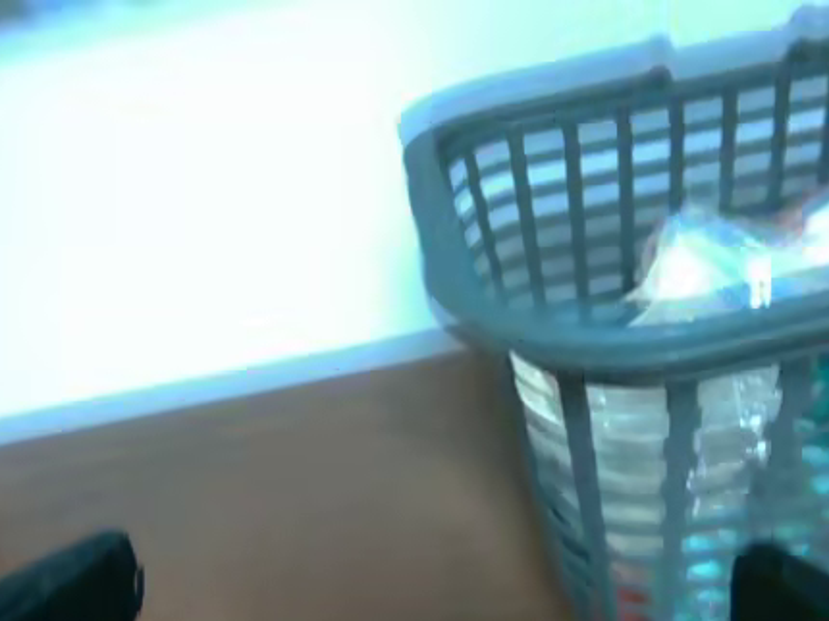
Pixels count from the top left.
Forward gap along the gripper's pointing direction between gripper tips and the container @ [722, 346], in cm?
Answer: 7.4 centimeters
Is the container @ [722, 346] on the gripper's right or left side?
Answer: right
